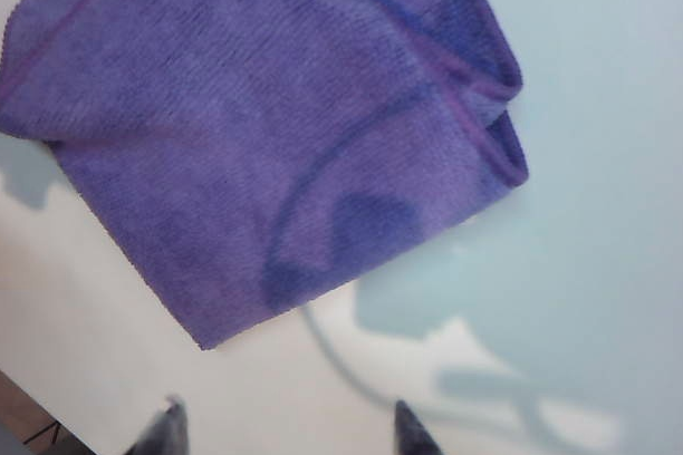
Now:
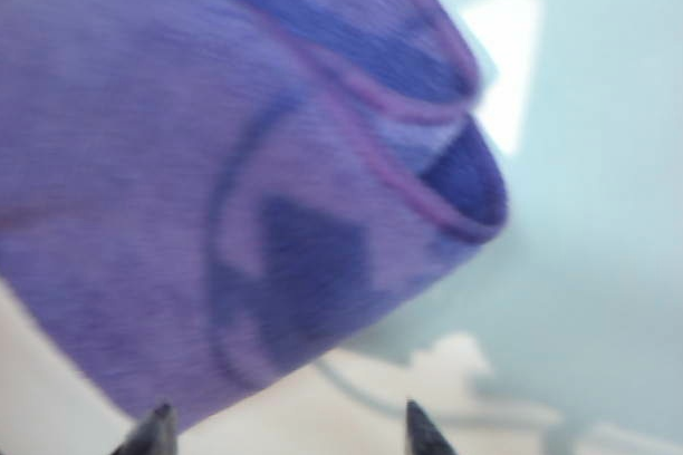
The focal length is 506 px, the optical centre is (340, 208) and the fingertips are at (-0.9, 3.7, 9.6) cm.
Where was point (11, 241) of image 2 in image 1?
[93, 161]
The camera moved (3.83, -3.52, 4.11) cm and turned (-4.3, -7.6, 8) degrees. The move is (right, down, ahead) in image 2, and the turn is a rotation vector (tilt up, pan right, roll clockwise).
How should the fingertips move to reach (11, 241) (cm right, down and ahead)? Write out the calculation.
In image 1: (93, 161)
Lens distortion: small
With the camera's turn undone = (93, 161) rotated by (4.3, 7.6, -8) degrees = (163, 155)
Shift in x = 163 - 11 = 152 px
Pixels from centre = 163 - 340 = -177 px
Depth = (focal length * move right - pixels from centre * move ahead) / shift = (506 * 3.83 - (-177) * 4.11) / 152 = (1937.98 - (-727.47)) / 152 = 2665.45 / 152 = 17.5 cm
Right of the camera ~ -11.2 cm
Down from the camera ~ 1.2 cm
From the fingertips = (right, down, depth) - fingertips = (-11.2, 1.2, 17.5) - (-0.9, 3.7, 9.6) = (-10.3, -2.5, 7.9) cm
Between the fingers? no
